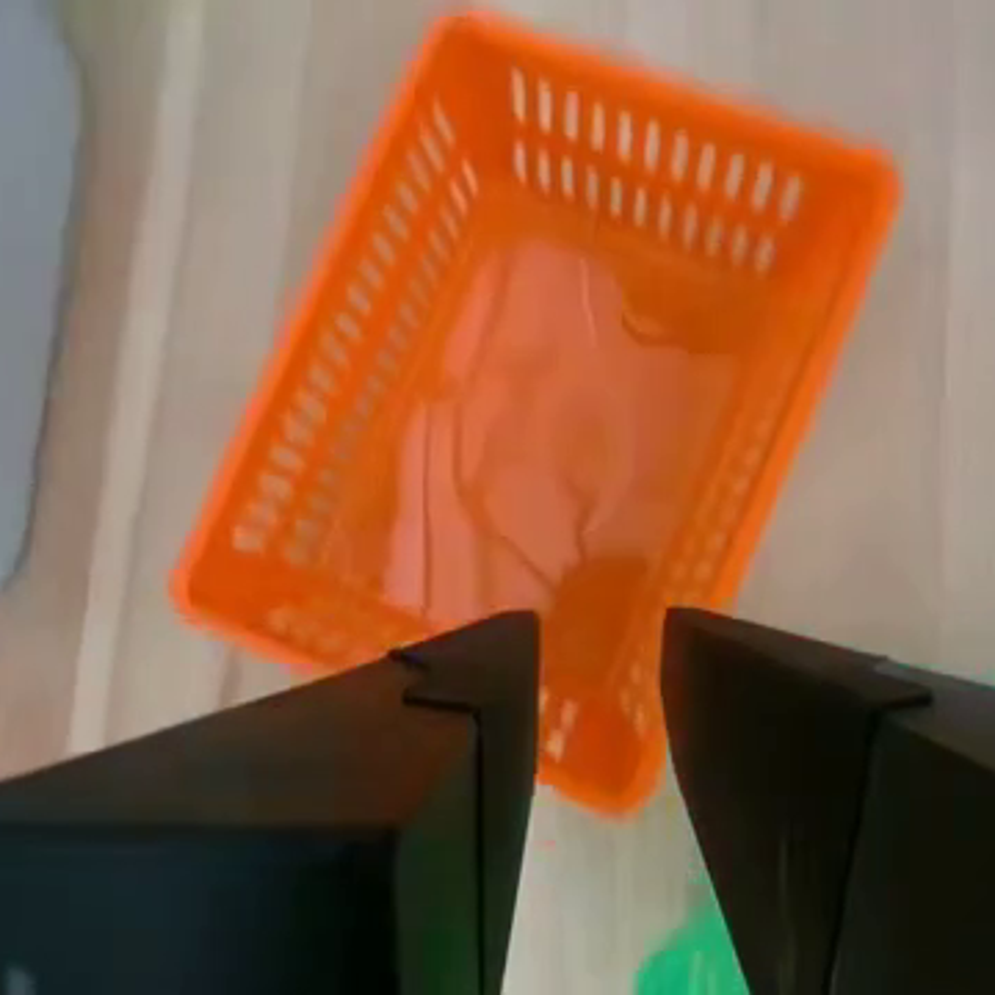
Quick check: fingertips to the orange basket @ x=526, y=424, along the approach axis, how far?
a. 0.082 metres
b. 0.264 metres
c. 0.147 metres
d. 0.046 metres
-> c
